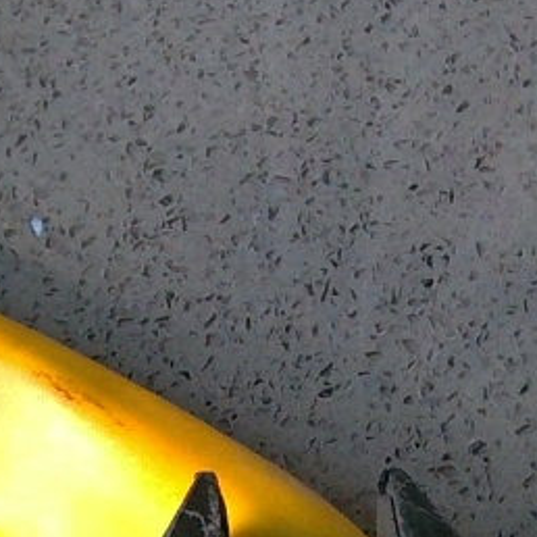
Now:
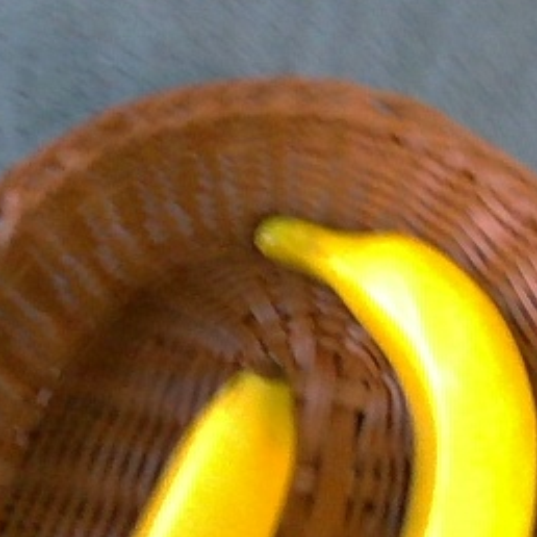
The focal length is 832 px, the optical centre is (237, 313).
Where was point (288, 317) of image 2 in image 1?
out of view
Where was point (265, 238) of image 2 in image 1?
out of view
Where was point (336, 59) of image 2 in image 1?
out of view
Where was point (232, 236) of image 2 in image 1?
out of view
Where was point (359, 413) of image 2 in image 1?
out of view
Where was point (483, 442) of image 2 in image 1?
out of view
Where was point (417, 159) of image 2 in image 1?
out of view
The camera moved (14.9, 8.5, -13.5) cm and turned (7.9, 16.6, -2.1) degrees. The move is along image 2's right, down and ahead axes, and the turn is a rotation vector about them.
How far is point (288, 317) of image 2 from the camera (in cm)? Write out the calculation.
Match in image 1: out of view, so can't triangulate
Estimated depth ≈ 30.5 cm
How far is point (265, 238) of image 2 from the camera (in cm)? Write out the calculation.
Match in image 1: out of view, so can't triangulate
Estimated depth ≈ 29.2 cm
